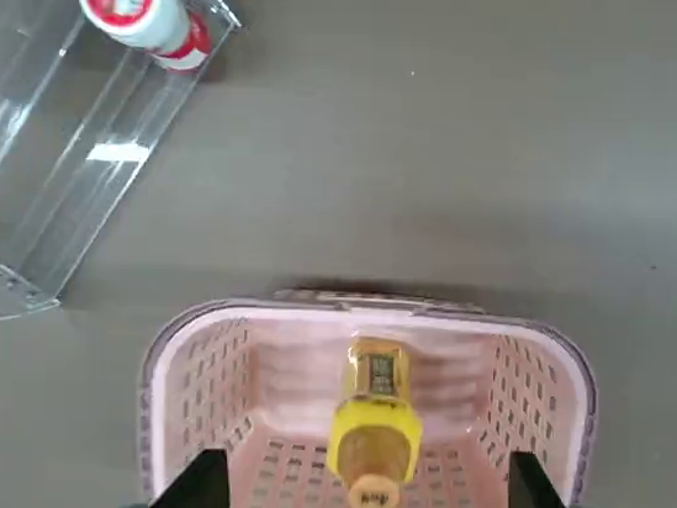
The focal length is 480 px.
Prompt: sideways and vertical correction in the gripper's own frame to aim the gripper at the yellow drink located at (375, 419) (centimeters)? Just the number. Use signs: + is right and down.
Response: (-0.8, 4.5)

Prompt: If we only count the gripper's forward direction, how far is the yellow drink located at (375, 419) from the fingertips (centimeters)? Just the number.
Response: 15.0

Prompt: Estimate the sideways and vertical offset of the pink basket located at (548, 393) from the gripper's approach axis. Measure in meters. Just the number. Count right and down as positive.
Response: (0.118, 0.043)

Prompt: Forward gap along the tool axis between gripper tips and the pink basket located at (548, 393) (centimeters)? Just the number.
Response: 19.9

